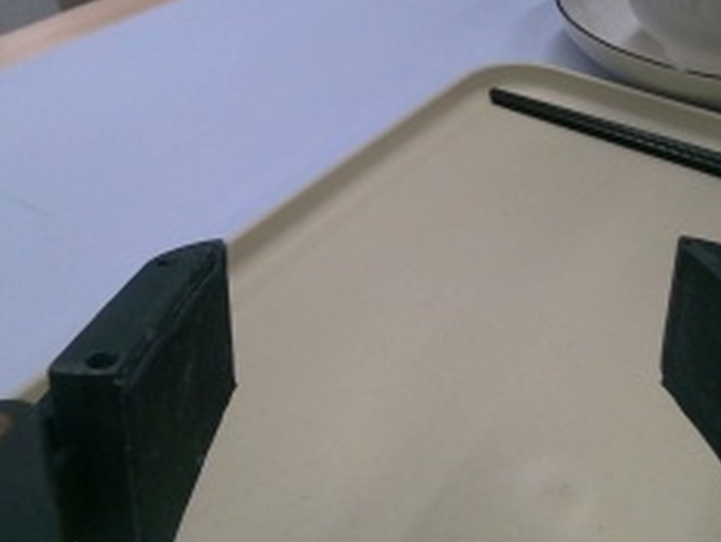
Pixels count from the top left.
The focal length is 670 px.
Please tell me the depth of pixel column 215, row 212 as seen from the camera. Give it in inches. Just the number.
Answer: 10.6
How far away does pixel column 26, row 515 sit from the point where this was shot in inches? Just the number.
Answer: 2.2
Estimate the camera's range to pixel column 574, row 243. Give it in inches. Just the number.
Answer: 9.5
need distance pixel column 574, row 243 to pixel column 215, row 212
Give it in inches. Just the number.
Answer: 5.4
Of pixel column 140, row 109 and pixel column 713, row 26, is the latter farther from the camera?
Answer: Nope
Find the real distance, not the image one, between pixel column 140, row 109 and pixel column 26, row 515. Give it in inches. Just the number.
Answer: 11.9
